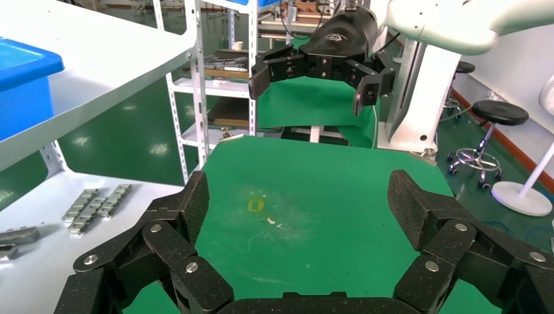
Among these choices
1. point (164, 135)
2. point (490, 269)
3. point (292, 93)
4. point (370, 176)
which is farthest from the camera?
point (164, 135)

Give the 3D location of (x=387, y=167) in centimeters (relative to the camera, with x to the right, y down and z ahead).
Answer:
(28.4, 1.9, 73.3)

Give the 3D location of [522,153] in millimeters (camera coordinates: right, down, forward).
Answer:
(2129, -62, 2444)

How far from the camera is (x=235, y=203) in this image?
23.20 inches

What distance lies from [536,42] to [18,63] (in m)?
3.34

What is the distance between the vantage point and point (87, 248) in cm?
59.6

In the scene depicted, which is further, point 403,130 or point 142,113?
point 142,113

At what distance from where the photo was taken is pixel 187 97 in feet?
10.09

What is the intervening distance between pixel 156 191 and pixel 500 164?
2804 mm

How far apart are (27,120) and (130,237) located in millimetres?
255

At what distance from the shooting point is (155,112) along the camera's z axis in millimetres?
2837

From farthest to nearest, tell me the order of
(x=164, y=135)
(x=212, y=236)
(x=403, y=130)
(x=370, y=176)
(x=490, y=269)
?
1. (x=164, y=135)
2. (x=403, y=130)
3. (x=370, y=176)
4. (x=212, y=236)
5. (x=490, y=269)

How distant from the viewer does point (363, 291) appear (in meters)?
0.44

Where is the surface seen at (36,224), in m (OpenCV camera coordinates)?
(-0.544, 0.145, 0.636)

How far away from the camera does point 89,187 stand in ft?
2.46

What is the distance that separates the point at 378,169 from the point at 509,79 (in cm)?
281.5

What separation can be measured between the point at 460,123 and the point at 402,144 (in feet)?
4.88

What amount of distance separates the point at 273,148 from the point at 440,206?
0.66 metres

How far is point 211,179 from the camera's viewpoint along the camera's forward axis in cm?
65.1

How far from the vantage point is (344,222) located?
56.2 centimetres

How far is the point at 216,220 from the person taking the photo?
547 millimetres

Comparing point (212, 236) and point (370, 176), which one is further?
point (370, 176)
